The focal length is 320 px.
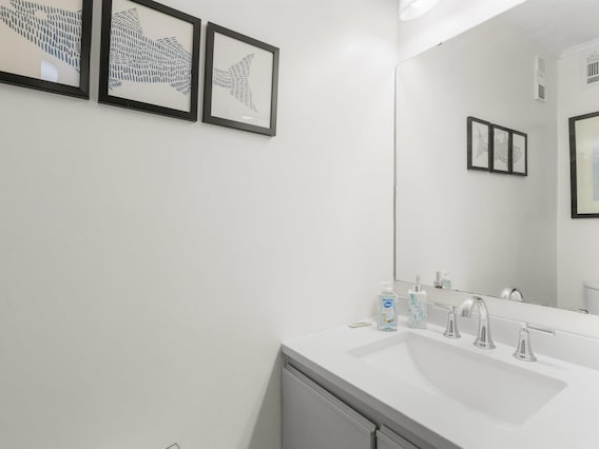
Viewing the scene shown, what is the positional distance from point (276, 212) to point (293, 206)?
8cm

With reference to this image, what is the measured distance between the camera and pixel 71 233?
783mm

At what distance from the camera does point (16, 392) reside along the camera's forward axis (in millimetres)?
728

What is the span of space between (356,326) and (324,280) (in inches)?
9.5

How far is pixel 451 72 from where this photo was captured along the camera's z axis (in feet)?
4.31

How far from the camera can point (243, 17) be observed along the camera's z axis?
1043 millimetres

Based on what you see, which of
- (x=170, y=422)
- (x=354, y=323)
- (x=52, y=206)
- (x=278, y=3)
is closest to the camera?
(x=52, y=206)

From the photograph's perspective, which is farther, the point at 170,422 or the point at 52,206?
the point at 170,422

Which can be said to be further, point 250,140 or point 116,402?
point 250,140

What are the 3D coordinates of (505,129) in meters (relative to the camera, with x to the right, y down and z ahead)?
(0.73, -0.34, 1.15)

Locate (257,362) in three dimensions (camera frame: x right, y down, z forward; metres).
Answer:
(-0.14, 0.46, 1.08)

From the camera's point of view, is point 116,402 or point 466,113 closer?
point 116,402

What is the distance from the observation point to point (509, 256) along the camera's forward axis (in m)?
1.13

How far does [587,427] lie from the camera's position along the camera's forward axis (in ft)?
2.27

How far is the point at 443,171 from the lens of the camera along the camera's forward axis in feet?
4.40

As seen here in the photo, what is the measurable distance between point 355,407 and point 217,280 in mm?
531

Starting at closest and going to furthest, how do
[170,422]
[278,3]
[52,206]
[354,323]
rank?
[52,206], [170,422], [278,3], [354,323]

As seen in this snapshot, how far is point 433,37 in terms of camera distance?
4.47 feet

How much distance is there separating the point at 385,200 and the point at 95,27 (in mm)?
1184

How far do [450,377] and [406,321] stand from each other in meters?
0.30

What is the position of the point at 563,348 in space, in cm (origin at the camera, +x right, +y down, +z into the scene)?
(81, 38, 100)

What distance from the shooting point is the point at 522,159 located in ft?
3.62

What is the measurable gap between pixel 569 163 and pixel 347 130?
736 millimetres
